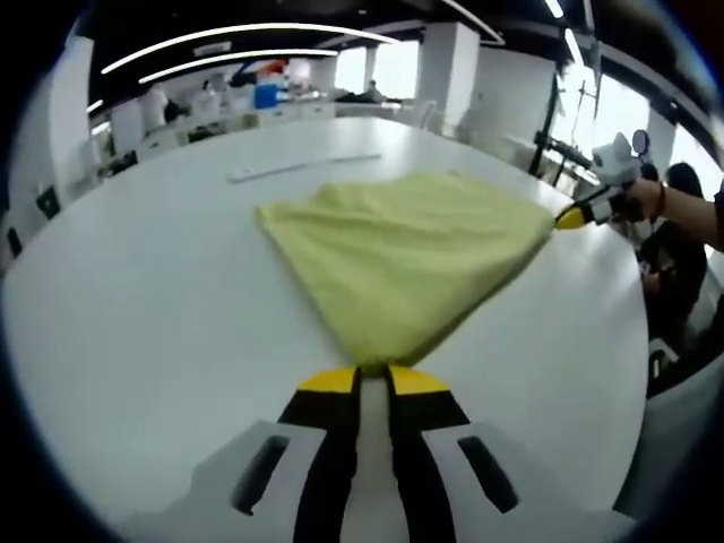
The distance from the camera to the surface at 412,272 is 178 mm.
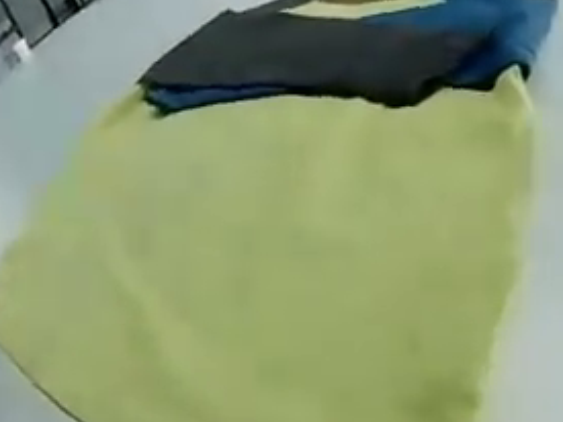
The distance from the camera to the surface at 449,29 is 268 mm.
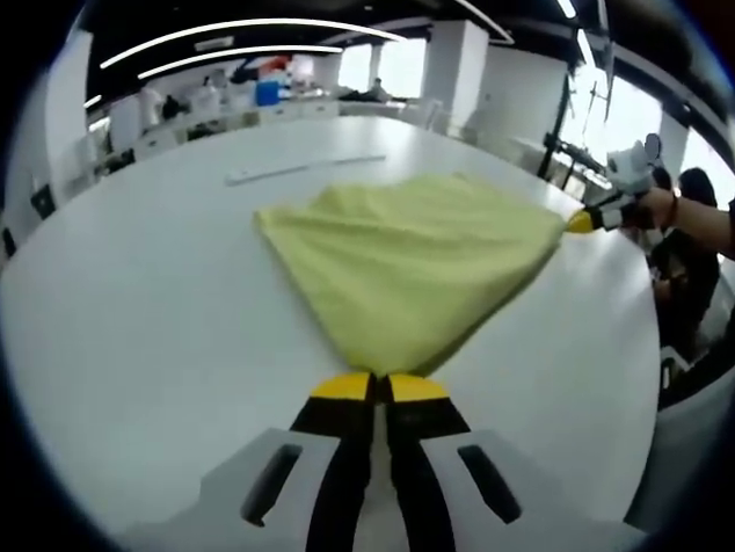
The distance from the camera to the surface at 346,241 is 201 mm.
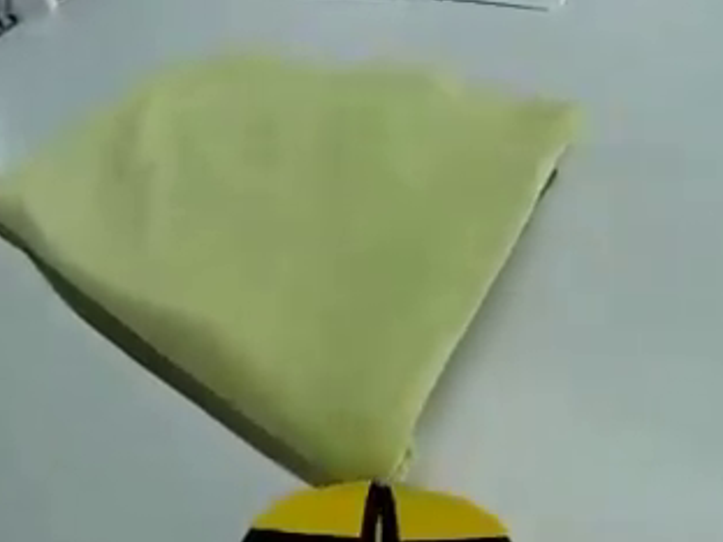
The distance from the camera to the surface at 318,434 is 142 mm.
